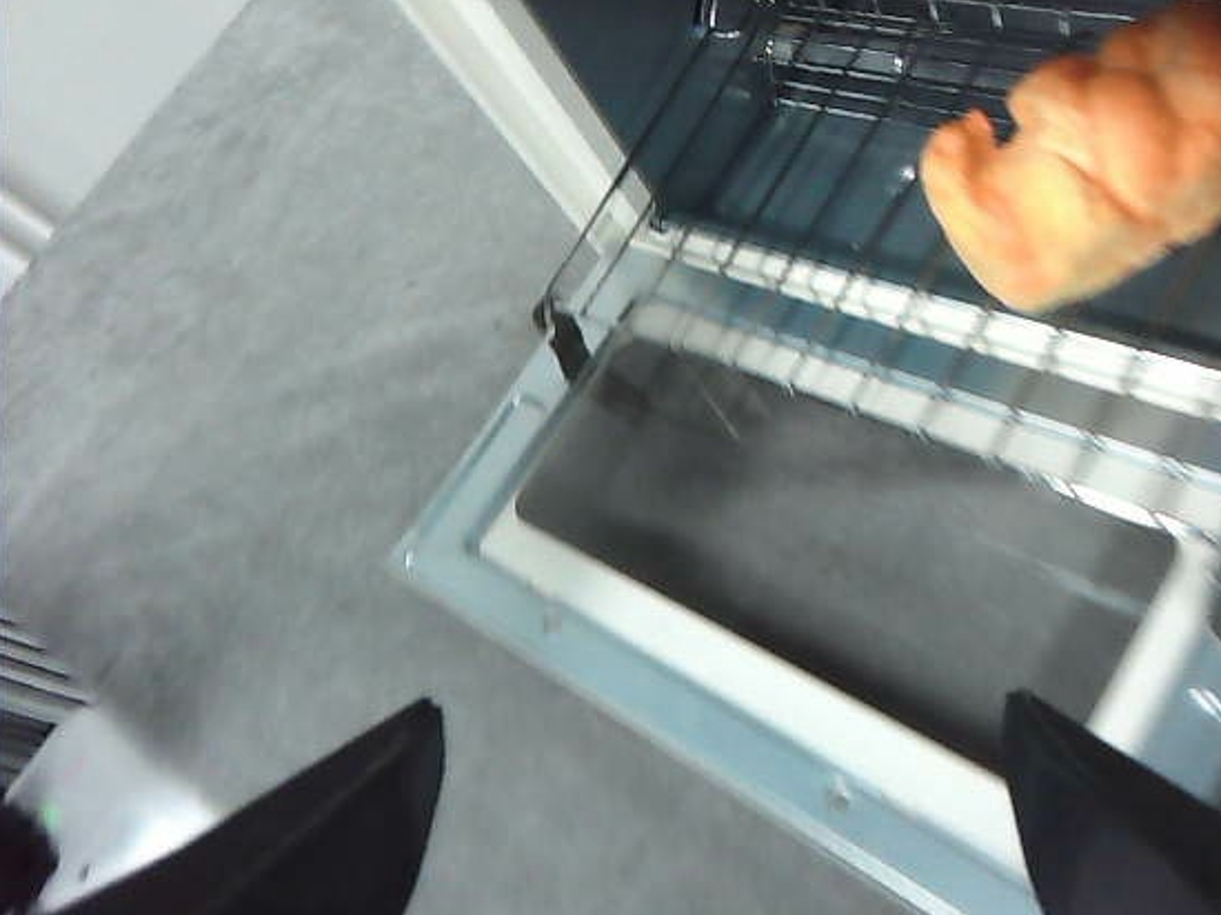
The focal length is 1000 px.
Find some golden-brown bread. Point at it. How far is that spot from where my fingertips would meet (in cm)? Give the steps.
Where the fingertips would meet: at (729, 728), depth ≈ 12.3 cm
Golden-brown bread: at (1144, 136), depth ≈ 24.7 cm
Forward = object depth − fingertip depth = 24.7 − 12.3 = 12.4 cm
Right of the fingertips ≈ 10.3 cm
Down from the fingertips ≈ -11.6 cm
Total distance = √(forward² + right² + down²) = √(12.4² + 10.3² + (-11.6)²) = 19.9 cm
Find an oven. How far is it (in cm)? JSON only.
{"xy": [800, 500], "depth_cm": 38.0}
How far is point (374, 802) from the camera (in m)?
0.101
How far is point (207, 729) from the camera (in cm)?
44.5
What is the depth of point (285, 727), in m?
0.428
